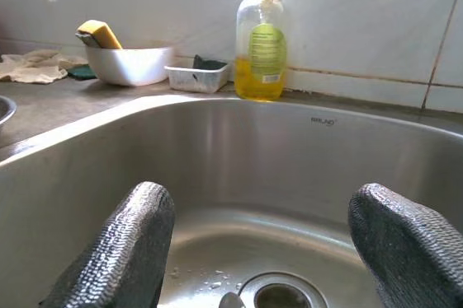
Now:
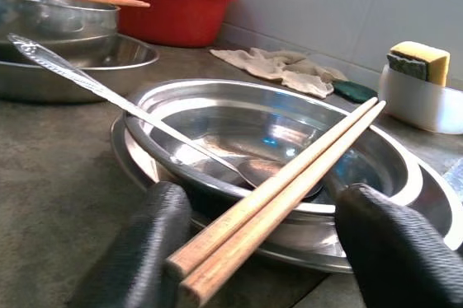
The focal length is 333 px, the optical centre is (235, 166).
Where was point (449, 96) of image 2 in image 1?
[121, 56]
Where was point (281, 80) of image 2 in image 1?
[9, 77]
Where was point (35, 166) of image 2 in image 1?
out of view
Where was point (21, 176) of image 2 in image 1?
out of view
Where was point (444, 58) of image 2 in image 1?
[104, 28]
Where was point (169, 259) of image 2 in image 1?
out of view
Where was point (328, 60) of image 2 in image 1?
[76, 50]
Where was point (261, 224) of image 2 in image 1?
out of view
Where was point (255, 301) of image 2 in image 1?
out of view
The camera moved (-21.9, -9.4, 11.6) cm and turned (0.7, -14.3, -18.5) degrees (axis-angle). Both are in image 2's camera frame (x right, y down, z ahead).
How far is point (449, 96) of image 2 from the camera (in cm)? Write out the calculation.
Same point in image 1: (121, 56)
Lens distortion: small
With the camera's turn undone = (121, 56) rotated by (-0.7, 14.3, 18.5) degrees = (245, 48)
Shift in x = 245 - 449 = -204 px
Pixels from centre = 245 - 235 = 10 px
Depth = (focal length · move right - pixels from centre · move ahead) / shift = (333 · (-21.9) - 10 · 11.6) / (-204) = (-7292.7 - 116) / (-204) = -7408.7 / (-204) = 36.3 cm
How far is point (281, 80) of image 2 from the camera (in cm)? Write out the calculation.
Same point in image 1: (9, 77)
Lens distortion: small
With the camera's turn undone = (9, 77) rotated by (-0.7, 14.3, 18.5) degrees = (147, 44)
Shift in x = 147 - 281 = -134 px
Pixels from centre = 147 - 235 = -88 px
Depth = (focal length · move right - pixels from centre · move ahead) / shift = (333 · (-21.9) - (-88) · 11.6) / (-134) = (-7292.7 - (-1020.8)) / (-134) = -6271.9 / (-134) = 46.8 cm
